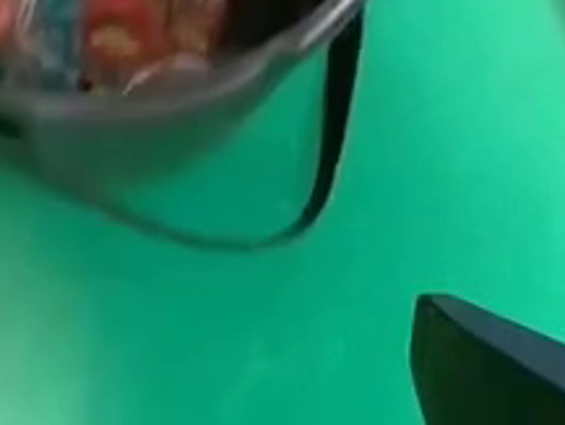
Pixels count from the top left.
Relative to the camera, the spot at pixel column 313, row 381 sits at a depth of 30.0 cm.
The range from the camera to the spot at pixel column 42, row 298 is 28.9 cm.
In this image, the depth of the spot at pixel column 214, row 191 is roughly 30.8 cm.
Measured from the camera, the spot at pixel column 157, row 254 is 30.0 cm away.
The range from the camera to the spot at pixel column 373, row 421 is 30.1 cm.
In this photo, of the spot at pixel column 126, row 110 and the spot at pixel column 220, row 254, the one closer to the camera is the spot at pixel column 126, row 110.
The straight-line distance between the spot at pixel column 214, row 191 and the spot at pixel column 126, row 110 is 14.2 cm.
